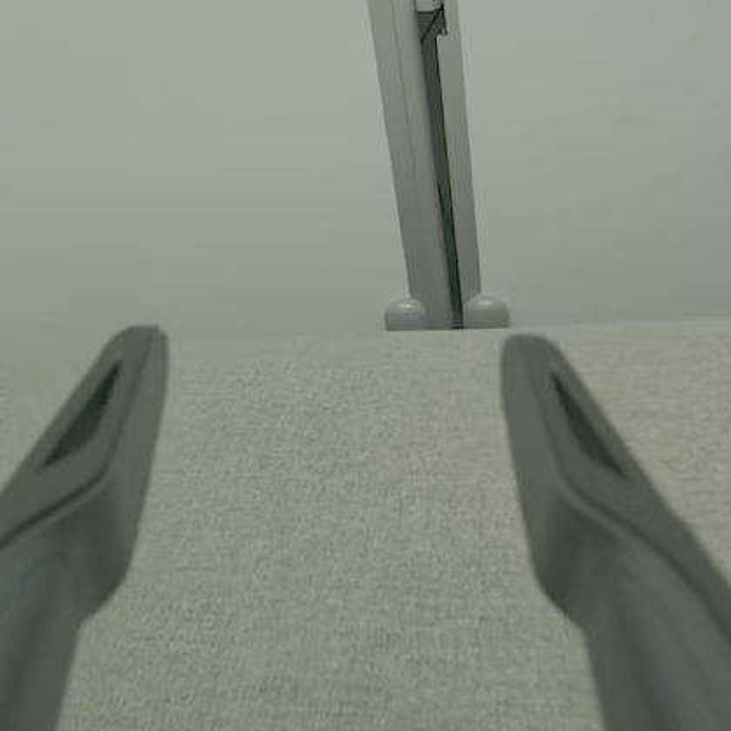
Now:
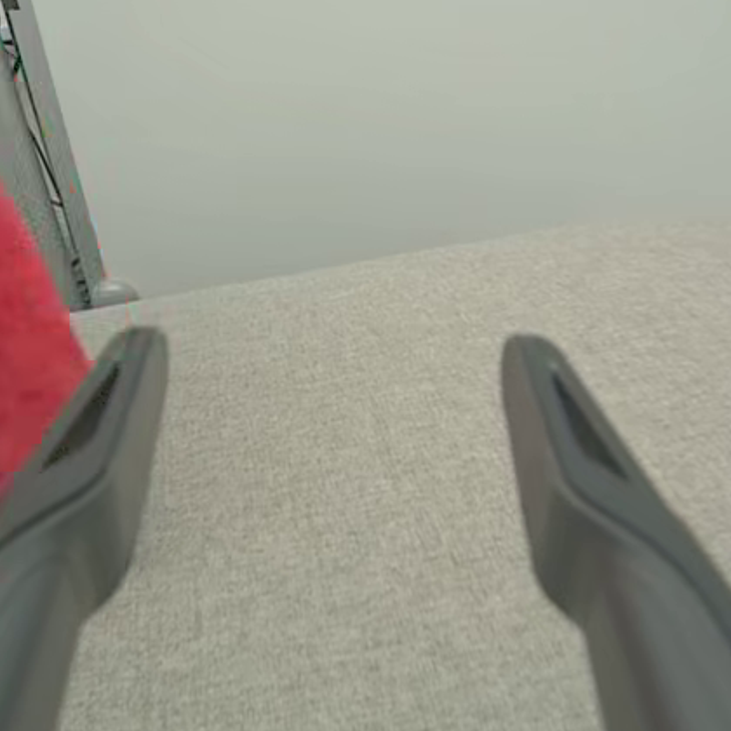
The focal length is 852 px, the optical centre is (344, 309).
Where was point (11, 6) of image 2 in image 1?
[441, 32]
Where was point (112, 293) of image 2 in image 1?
[483, 309]
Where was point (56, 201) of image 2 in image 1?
[449, 222]
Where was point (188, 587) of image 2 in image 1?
hidden
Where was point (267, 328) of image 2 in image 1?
[728, 376]
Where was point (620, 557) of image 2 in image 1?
on the gripper
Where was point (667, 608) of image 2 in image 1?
on the gripper
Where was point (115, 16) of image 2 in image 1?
[537, 46]
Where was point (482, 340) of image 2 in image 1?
out of view
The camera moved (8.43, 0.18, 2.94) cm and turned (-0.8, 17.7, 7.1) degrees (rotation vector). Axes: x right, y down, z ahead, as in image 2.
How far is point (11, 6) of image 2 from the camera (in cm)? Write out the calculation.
In image 1: (441, 32)
Lens distortion: small
With the camera's turn undone = (441, 32) rotated by (0.8, -17.7, -7.1) degrees = (139, 20)
Disparity in x = 139 - 11 = 128 px
Pixels from centre = 139 - 344 = -205 px
Depth = (focal length · move right - pixels from centre · move ahead) / disparity = (852 · 8.43 - (-205) · 2.94) / 128 = (7182.36 - (-602.7)) / 128 = 7785.06 / 128 = 60.8 cm
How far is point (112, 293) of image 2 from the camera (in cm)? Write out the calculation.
In image 1: (483, 309)
Lens distortion: small
With the camera's turn undone = (483, 309) rotated by (0.8, -17.7, -7.1) degrees = (217, 296)
Disparity in x = 217 - 112 = 105 px
Pixels from centre = 217 - 344 = -127 px
Depth = (focal length · move right - pixels from centre · move ahead) / disparity = (852 · 8.43 - (-127) · 2.94) / 105 = (7182.36 - (-373.38)) / 105 = 7555.74 / 105 = 72.0 cm
